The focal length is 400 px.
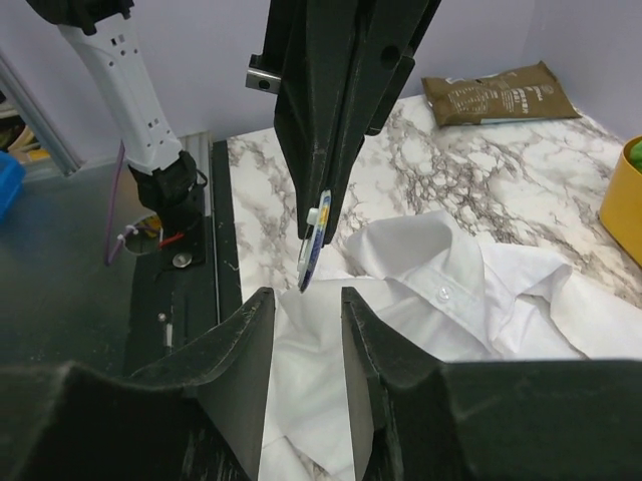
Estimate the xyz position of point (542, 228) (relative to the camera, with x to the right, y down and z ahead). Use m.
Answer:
(0.326, -0.020, 0.583)

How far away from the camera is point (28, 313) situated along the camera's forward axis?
1.914ft

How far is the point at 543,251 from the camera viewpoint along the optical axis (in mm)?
489

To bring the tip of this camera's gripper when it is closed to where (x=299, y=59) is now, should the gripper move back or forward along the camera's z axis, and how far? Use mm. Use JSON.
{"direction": "forward", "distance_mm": 34}

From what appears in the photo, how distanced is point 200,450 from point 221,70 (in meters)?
0.839

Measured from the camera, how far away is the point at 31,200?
0.777 meters

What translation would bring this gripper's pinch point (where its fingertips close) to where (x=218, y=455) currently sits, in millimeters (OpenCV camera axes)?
(-12, 17, -82)

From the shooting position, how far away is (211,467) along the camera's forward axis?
6.8cm

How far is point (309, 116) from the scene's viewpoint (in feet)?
0.544

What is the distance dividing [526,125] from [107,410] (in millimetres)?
867

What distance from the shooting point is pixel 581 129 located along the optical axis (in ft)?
2.406

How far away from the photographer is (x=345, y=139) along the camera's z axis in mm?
164

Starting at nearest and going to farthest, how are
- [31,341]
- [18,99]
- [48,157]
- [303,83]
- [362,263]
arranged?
[303,83]
[362,263]
[31,341]
[18,99]
[48,157]

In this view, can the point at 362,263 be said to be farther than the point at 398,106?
No

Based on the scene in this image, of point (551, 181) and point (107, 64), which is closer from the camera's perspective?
point (107, 64)

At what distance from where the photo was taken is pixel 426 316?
1.120 ft

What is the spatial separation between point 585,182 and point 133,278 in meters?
0.739

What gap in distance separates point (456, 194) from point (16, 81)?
800 mm

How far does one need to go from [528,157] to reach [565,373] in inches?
30.12

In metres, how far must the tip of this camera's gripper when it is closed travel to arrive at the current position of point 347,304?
0.031

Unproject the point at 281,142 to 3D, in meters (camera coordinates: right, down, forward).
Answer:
(-0.022, -0.052, 0.203)

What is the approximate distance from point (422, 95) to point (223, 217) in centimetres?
52.7

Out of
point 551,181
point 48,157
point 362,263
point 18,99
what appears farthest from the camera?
point 48,157

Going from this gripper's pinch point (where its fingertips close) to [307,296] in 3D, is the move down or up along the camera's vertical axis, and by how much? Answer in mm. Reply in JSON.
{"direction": "down", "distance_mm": 35}

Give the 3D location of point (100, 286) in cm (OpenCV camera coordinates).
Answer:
(-34.5, 6.7, 60.5)

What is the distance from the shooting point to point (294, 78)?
0.621ft

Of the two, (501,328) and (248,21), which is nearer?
(501,328)
